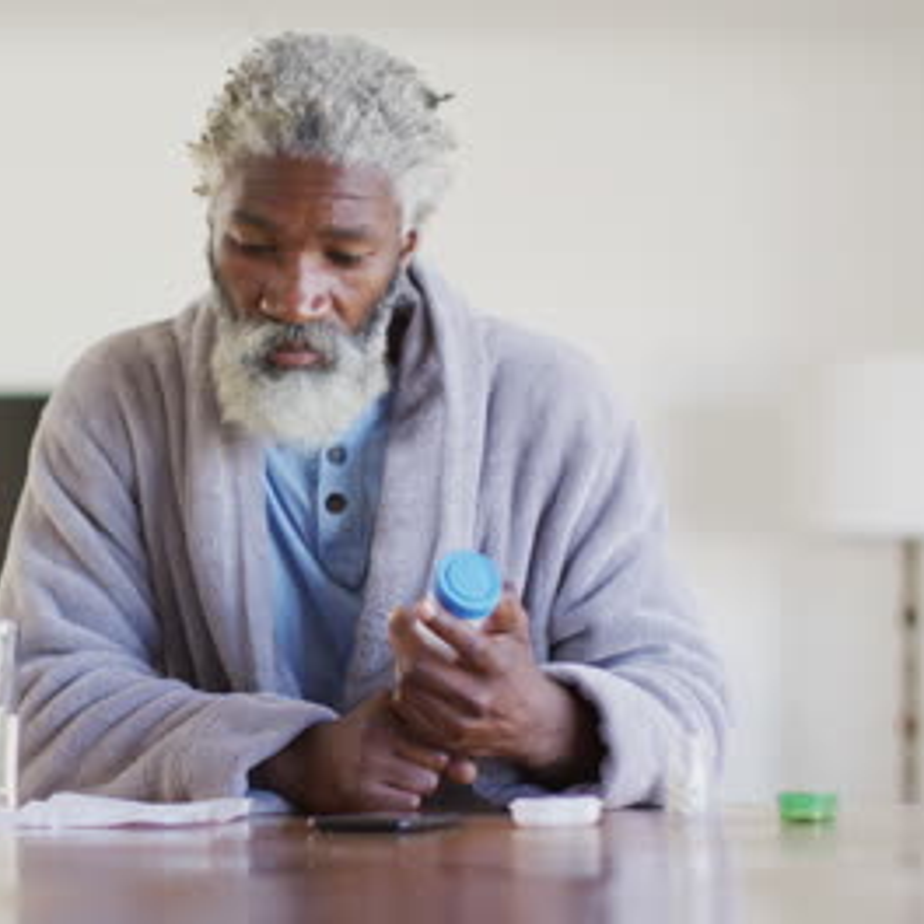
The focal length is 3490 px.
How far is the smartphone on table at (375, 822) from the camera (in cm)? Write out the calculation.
Edges: (310, 823), (457, 823)
Physical span ≈ 9.1 cm
Span in pixels = 457 - 310 = 147 px
Distance from the camera = focal length × physical span / span in pixels = 3490 × 9.1 / 147 = 216.0 cm
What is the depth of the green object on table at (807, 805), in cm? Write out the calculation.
Edges: (777, 807), (838, 807)
Physical span ≈ 4.0 cm
Span in pixels = 838 - 777 = 61 px
Distance from the camera = focal length × physical span / span in pixels = 3490 × 4.0 / 61 = 228.9 cm
